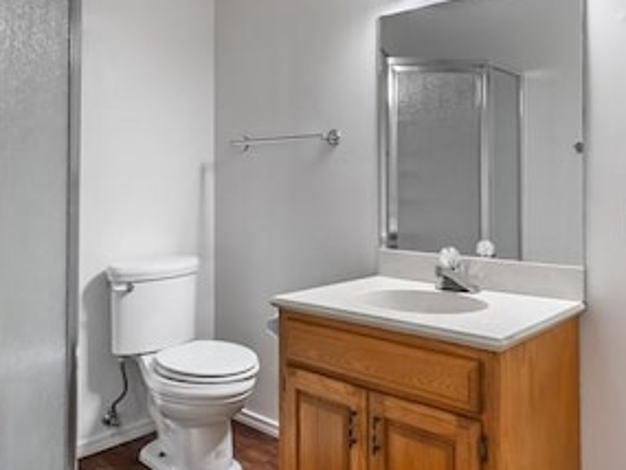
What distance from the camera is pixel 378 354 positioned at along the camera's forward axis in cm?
169

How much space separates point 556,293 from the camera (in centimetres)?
187

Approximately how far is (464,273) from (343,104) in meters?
0.87

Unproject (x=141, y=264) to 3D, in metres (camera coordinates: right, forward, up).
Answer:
(-0.72, 2.74, -0.12)

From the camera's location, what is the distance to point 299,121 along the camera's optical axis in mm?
2696

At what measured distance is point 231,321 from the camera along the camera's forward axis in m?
3.12

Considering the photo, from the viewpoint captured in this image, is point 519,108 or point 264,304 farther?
point 264,304

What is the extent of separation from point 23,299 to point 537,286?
1570 mm

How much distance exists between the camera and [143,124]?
115 inches

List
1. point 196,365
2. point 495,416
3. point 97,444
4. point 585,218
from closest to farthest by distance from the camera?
point 495,416 → point 585,218 → point 196,365 → point 97,444

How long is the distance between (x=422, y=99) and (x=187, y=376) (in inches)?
52.2

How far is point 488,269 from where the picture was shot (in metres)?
2.05

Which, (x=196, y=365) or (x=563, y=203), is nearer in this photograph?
(x=563, y=203)

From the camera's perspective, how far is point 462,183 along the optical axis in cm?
213

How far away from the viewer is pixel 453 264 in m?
2.07

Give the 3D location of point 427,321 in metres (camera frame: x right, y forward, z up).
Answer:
(0.30, 1.58, -0.22)

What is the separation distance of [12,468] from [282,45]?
1.89 meters

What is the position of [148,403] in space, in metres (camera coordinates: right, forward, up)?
(-0.75, 3.00, -0.77)

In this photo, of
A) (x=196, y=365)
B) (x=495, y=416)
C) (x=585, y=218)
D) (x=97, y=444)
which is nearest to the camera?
(x=495, y=416)

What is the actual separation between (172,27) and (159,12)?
91 millimetres

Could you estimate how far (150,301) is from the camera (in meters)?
2.71

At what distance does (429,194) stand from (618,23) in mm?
853

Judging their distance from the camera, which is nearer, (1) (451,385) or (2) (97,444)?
(1) (451,385)
